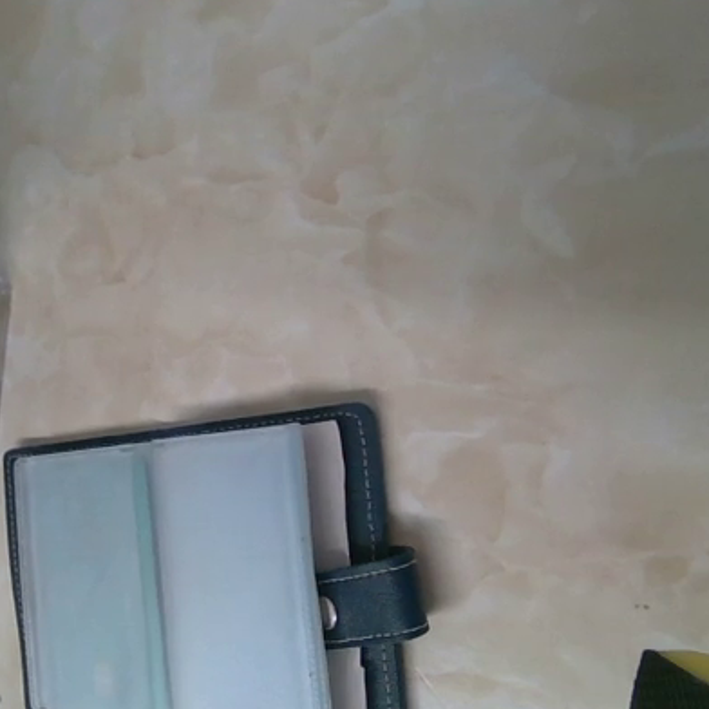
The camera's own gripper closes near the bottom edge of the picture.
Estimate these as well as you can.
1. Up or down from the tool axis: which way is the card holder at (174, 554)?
down
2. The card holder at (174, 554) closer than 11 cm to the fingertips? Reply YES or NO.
NO
